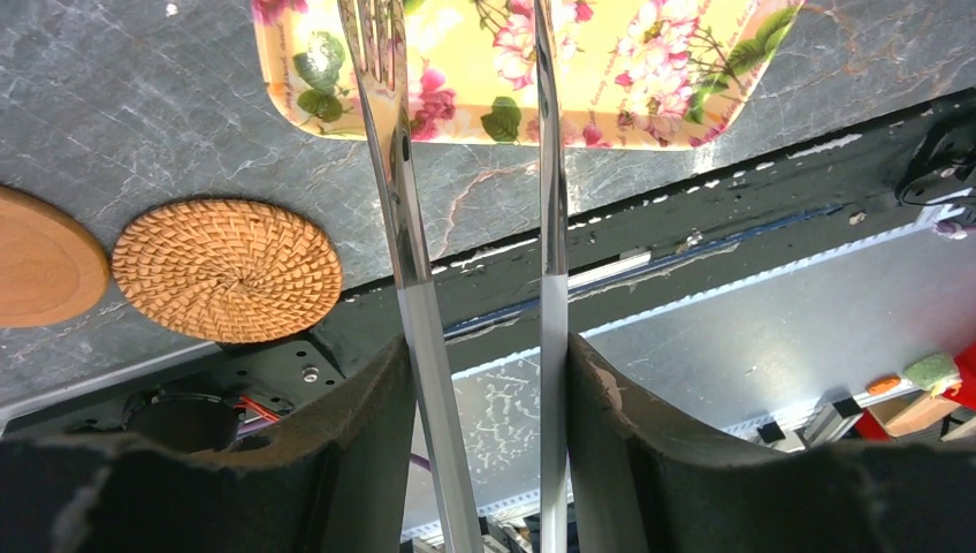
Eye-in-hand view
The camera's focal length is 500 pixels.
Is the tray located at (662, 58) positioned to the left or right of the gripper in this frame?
Right
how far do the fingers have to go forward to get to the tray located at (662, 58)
5.5 inches
